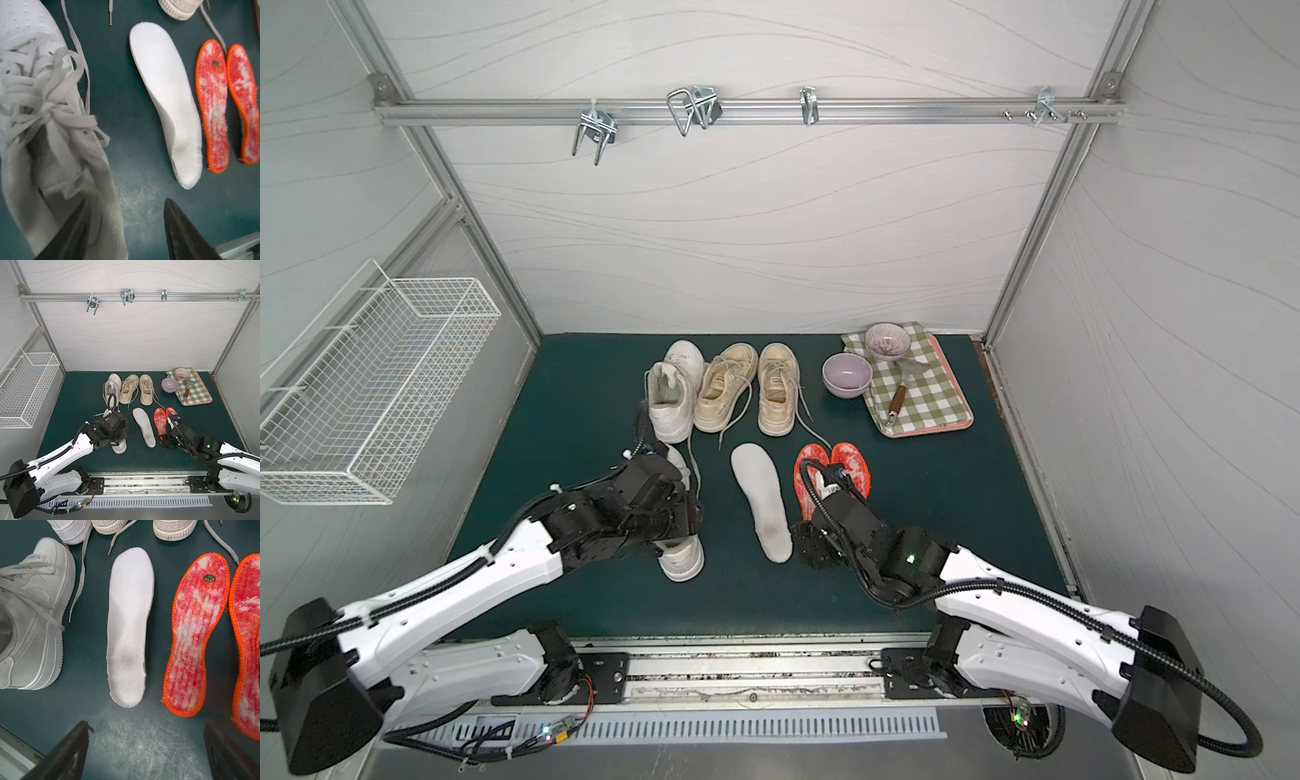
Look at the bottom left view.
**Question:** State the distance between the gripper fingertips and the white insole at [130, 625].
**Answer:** 16.5 centimetres

